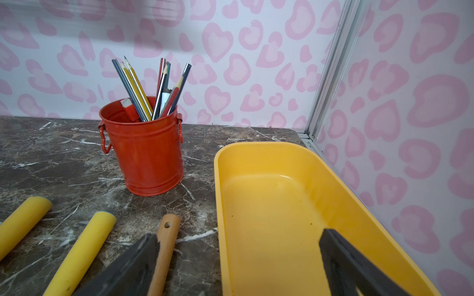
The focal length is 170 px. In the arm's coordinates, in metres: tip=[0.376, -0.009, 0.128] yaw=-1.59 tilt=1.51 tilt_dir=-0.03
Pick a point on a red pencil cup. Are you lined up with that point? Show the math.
Red pencil cup: at (145, 143)
Going straight down, the gripper lands: below the image
Offset right in the image: about -0.119 m
Offset up in the image: about 0.130 m
Image right, in the arm's axes = (cos(yaw), sin(yaw)) = (cos(-1.59), sin(-1.59)) = (-0.019, -1.000)
Image up, in the arm's axes = (-sin(yaw), cos(yaw)) = (1.000, -0.019)
Move = offset right * image right + offset up * image up = -0.119 * (-0.019, -1.000) + 0.130 * (1.000, -0.019) = (0.132, 0.117) m
Target = tip + move = (0.376, -0.009) + (0.132, 0.117) = (0.508, 0.108) m
Distance to move = sqrt(0.132^2 + 0.117^2) = 0.176 m
Lined up (within 0.02 m)? 0.176 >= 0.02, so no
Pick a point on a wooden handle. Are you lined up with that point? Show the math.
Wooden handle: at (168, 228)
Going straight down, the gripper lands: below the image
Offset right in the image: about -0.075 m
Offset up in the image: about 0.064 m
Image right, in the arm's axes = (cos(yaw), sin(yaw)) = (cos(-1.59), sin(-1.59)) = (-0.019, -1.000)
Image up, in the arm's axes = (-sin(yaw), cos(yaw)) = (1.000, -0.019)
Move = offset right * image right + offset up * image up = -0.075 * (-0.019, -1.000) + 0.064 * (1.000, -0.019) = (0.065, 0.074) m
Target = tip + move = (0.376, -0.009) + (0.065, 0.074) = (0.441, 0.065) m
Distance to move = sqrt(0.065^2 + 0.074^2) = 0.098 m
Lined up (within 0.02 m)? 0.098 >= 0.02, so no
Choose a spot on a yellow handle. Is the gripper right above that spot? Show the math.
Yellow handle: at (76, 263)
Going straight down, the gripper lands: below the image
Offset right in the image: about -0.155 m
Offset up in the image: about 0.031 m
Image right, in the arm's axes = (cos(yaw), sin(yaw)) = (cos(-1.59), sin(-1.59)) = (-0.019, -1.000)
Image up, in the arm's axes = (-sin(yaw), cos(yaw)) = (1.000, -0.019)
Move = offset right * image right + offset up * image up = -0.155 * (-0.019, -1.000) + 0.031 * (1.000, -0.019) = (0.034, 0.154) m
Target = tip + move = (0.376, -0.009) + (0.034, 0.154) = (0.410, 0.145) m
Distance to move = sqrt(0.034^2 + 0.154^2) = 0.158 m
Lined up (within 0.02 m)? 0.158 >= 0.02, so no
